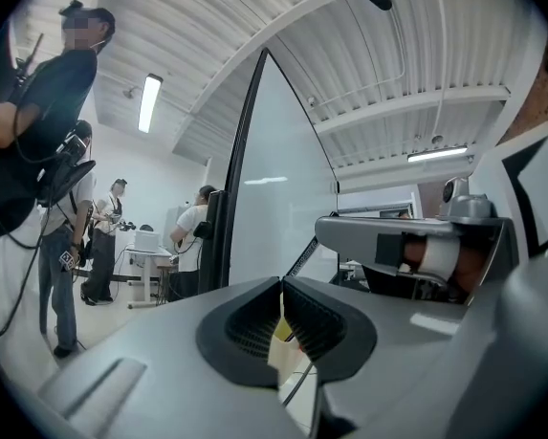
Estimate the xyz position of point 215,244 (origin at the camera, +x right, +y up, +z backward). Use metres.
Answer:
(-0.078, -0.034, -0.185)

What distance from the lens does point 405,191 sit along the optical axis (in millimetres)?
2824

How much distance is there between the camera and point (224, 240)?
0.639 feet

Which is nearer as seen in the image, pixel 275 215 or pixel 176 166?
pixel 275 215

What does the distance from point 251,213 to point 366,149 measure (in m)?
3.252

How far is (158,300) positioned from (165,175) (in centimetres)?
244.2

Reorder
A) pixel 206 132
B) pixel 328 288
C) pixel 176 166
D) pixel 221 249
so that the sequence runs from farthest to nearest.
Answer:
pixel 176 166
pixel 206 132
pixel 221 249
pixel 328 288

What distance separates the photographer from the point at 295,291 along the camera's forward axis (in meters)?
0.093

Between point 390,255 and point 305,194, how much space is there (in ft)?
1.582

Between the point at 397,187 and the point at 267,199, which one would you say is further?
the point at 397,187

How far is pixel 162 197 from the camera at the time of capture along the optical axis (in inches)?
101.95

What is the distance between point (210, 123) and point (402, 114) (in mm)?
3163

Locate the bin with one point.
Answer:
[282, 355]

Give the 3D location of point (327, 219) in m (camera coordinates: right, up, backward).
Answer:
(0.044, 0.000, -0.115)

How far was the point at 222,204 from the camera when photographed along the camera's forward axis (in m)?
0.195

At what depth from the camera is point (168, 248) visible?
232.3 centimetres

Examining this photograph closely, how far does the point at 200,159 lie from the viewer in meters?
3.265

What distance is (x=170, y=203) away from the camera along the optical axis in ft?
8.978
